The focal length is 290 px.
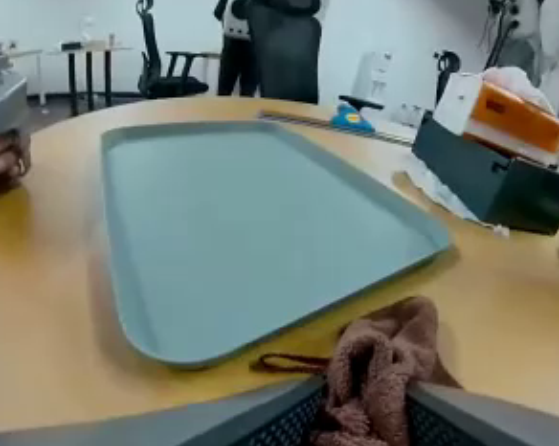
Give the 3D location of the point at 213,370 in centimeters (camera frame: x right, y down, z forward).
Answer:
(-3.2, 6.4, 12.3)

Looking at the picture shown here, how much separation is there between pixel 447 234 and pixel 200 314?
0.196 m

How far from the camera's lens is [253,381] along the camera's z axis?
0.118 m

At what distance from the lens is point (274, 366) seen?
0.126 meters

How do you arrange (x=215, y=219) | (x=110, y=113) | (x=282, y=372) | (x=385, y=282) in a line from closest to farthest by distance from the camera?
(x=282, y=372)
(x=385, y=282)
(x=215, y=219)
(x=110, y=113)

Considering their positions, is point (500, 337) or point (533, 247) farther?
point (533, 247)

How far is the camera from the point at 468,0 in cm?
315.8

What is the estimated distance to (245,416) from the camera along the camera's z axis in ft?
0.257

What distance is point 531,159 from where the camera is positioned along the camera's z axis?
0.282 meters

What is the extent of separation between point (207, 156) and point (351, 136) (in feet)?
0.910

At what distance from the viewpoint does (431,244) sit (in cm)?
22.2

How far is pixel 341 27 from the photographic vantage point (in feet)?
11.504

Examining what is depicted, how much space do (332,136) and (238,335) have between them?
41.1 cm

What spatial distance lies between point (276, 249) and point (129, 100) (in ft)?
14.347

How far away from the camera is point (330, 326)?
149 mm

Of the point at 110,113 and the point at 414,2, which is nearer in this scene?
the point at 110,113

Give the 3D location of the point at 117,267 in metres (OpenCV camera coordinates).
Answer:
(-0.099, 0.025, 0.174)

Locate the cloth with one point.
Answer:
(368, 420)
